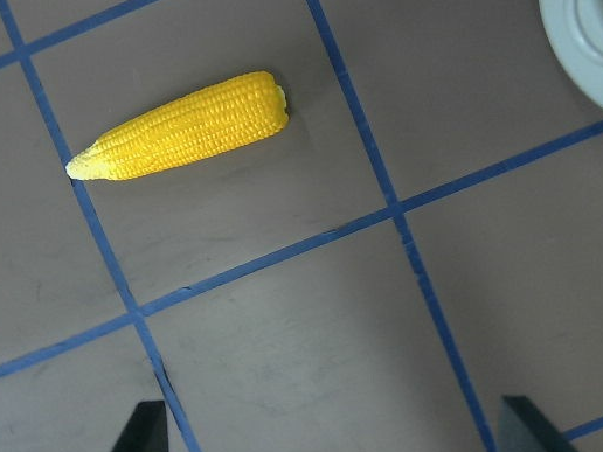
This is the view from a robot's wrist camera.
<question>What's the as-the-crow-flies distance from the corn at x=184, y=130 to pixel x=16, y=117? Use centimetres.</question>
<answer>15.9</answer>
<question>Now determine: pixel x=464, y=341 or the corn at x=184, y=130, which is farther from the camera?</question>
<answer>pixel x=464, y=341</answer>
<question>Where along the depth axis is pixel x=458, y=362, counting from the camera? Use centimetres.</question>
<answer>47.0</answer>
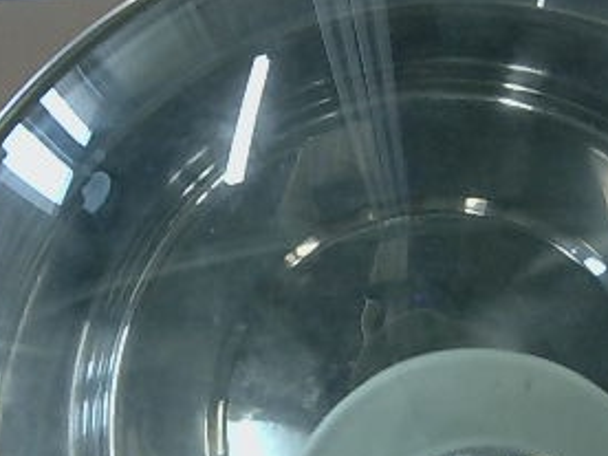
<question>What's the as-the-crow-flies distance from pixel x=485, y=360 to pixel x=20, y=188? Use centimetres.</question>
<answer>10.8</answer>
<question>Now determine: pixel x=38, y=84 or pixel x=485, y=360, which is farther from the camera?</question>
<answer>pixel x=38, y=84</answer>
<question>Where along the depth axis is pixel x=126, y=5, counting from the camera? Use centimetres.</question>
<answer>21.1</answer>
